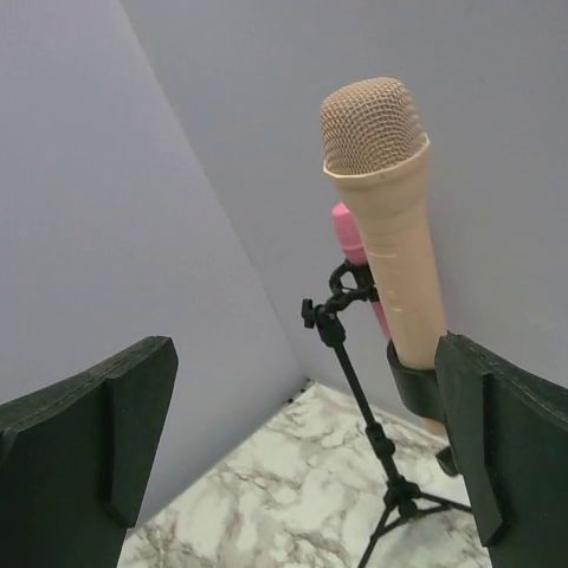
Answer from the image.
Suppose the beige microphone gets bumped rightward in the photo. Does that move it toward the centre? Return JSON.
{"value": "no"}
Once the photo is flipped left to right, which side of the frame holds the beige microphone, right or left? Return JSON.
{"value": "left"}
